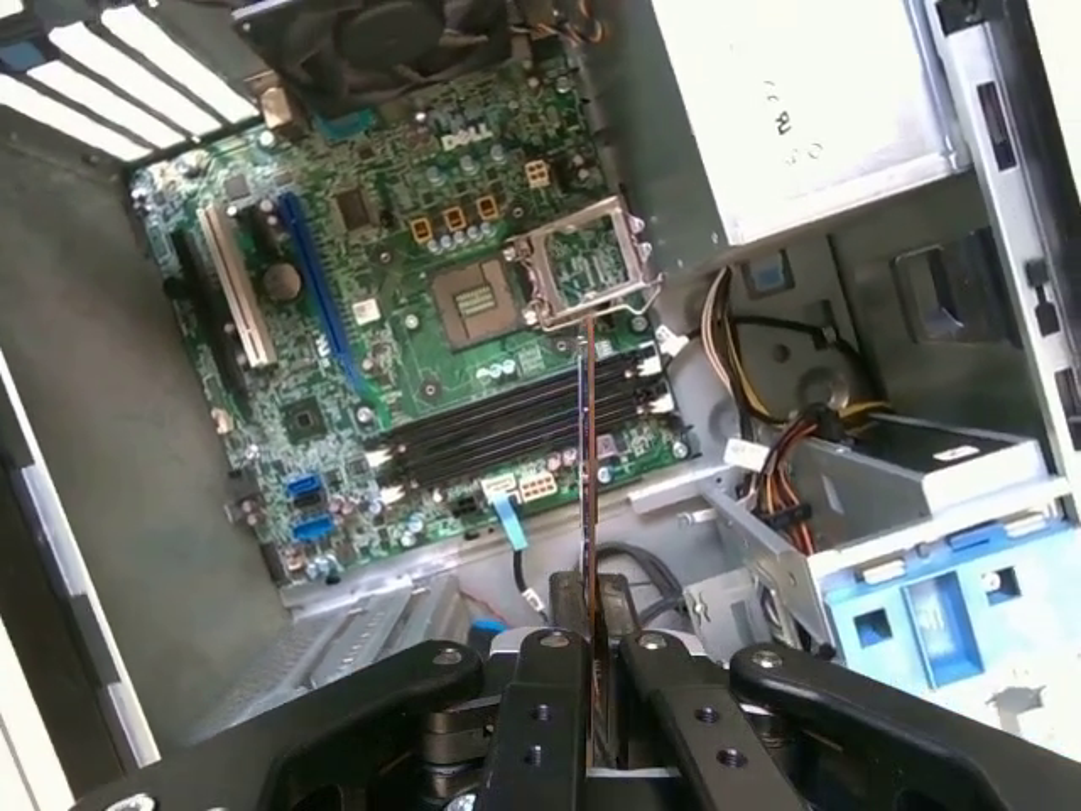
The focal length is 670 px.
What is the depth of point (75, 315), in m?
0.289
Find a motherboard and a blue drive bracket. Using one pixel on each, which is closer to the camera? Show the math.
Motherboard: pixel (389, 387), depth ≈ 36.3 cm
Blue drive bracket: pixel (985, 595), depth ≈ 21.2 cm
Depths: 21.2 < 36.3
Closer to the camera: blue drive bracket
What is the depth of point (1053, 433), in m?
0.212
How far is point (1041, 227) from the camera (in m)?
0.204
